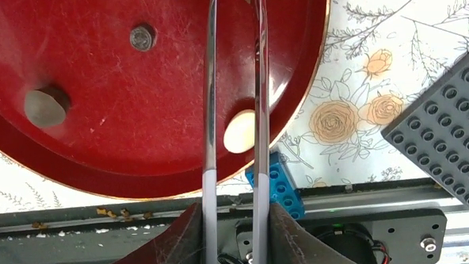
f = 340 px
The lateral shift required before the jaws line up with the round red plate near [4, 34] is 7 inches to the left.
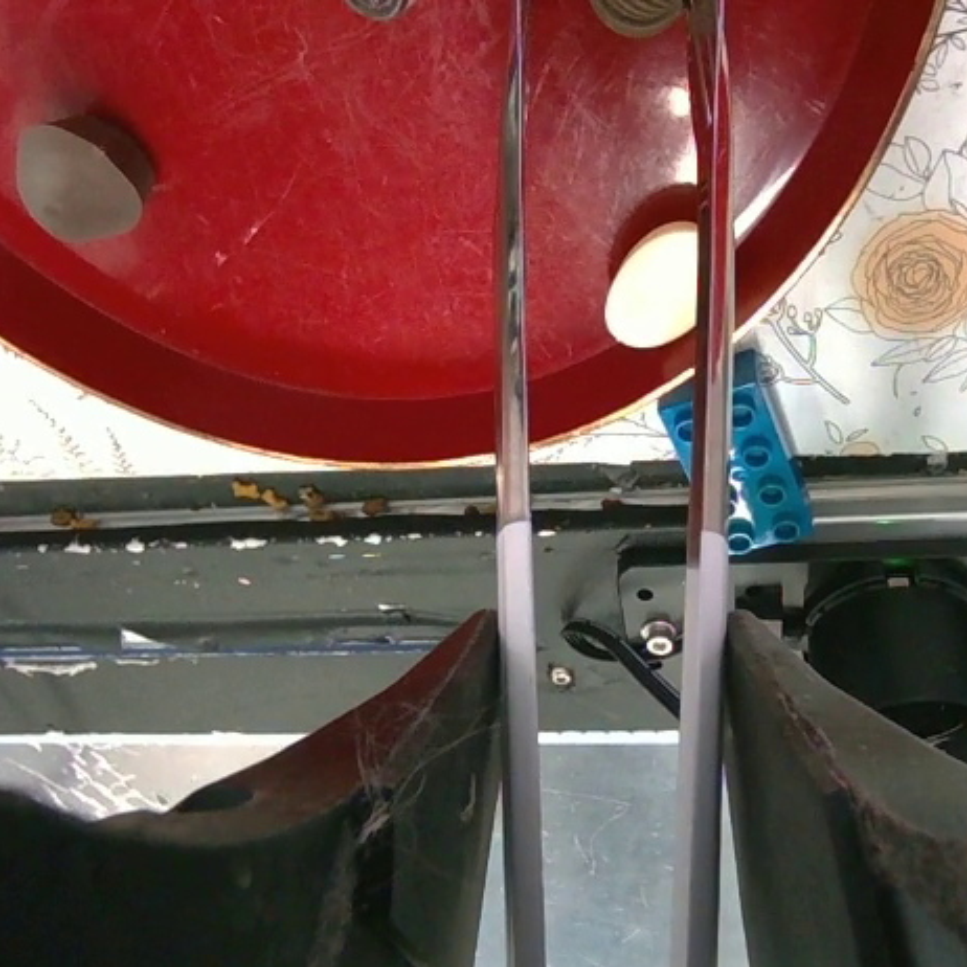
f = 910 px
The lateral shift required before the jaws line up with the round red plate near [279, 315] is 4 inches to the left.
